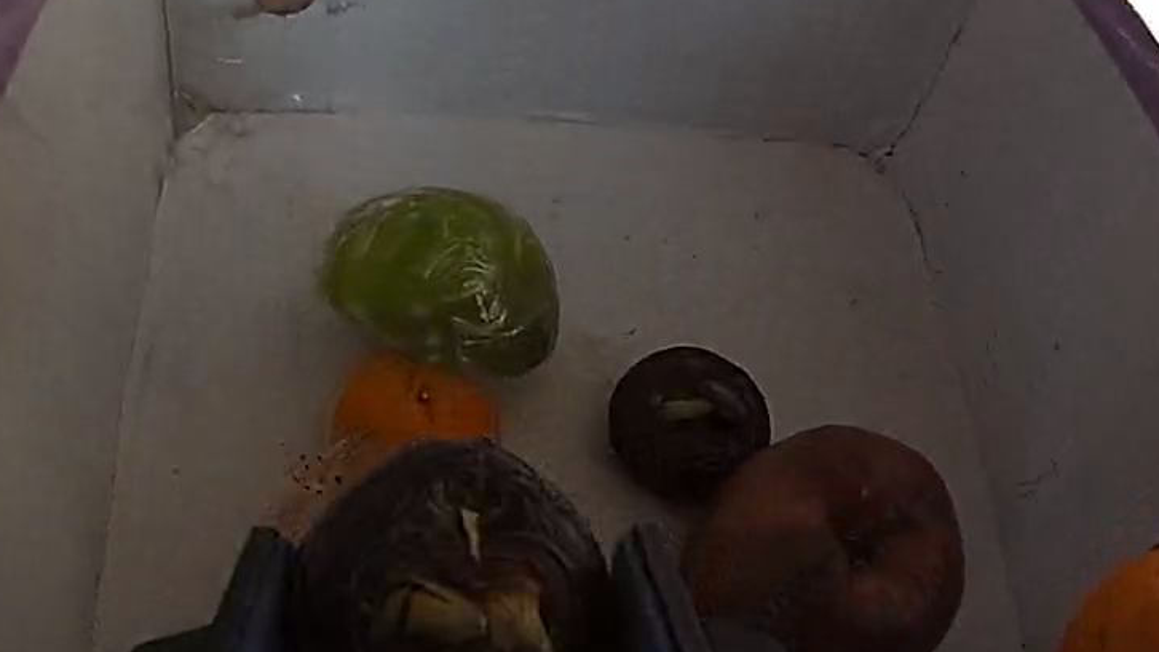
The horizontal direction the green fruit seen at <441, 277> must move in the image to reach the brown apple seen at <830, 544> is right.
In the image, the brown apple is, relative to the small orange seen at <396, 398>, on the right.
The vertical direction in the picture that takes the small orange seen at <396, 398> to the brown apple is down.
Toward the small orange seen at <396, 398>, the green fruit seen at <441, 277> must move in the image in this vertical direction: down.
